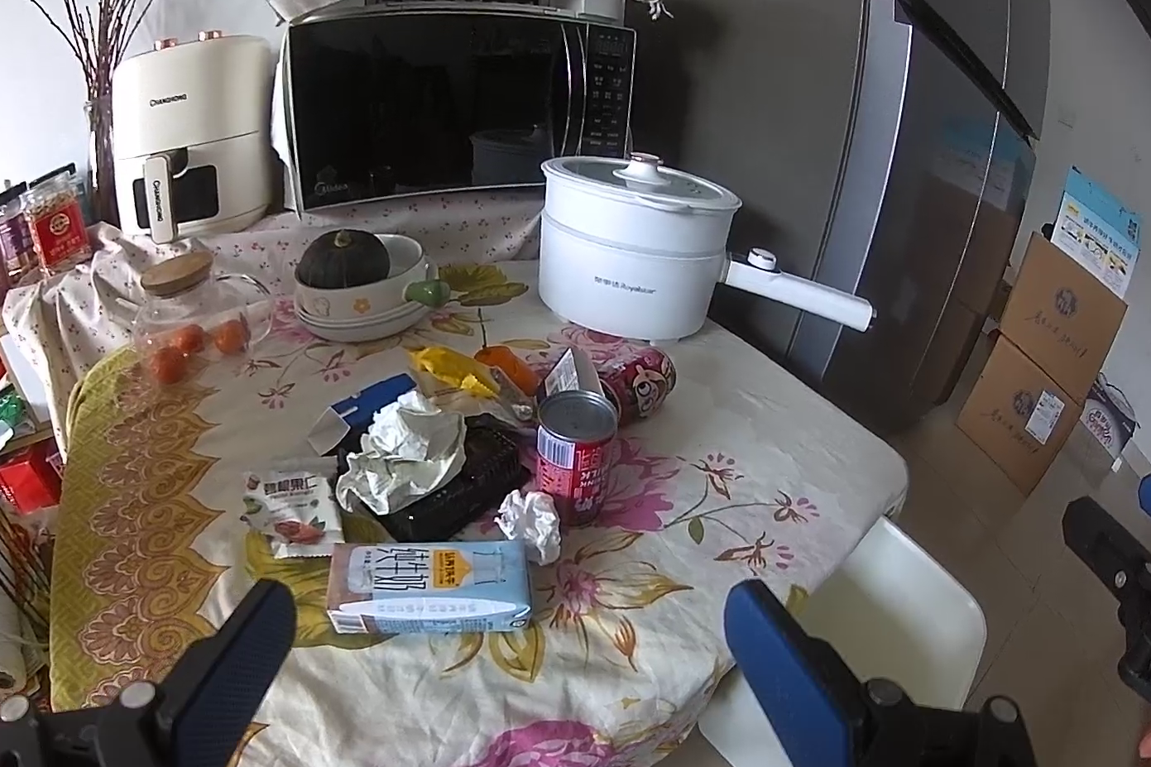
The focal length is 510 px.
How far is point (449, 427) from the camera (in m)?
0.332
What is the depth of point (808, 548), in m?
0.341
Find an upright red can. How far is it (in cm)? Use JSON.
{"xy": [576, 454], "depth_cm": 30.7}
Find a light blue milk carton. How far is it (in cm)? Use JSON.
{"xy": [431, 589], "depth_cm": 27.7}
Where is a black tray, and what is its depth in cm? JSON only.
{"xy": [468, 483], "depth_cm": 35.0}
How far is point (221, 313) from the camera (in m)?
0.483
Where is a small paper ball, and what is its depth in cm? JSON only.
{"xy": [532, 523], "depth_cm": 31.5}
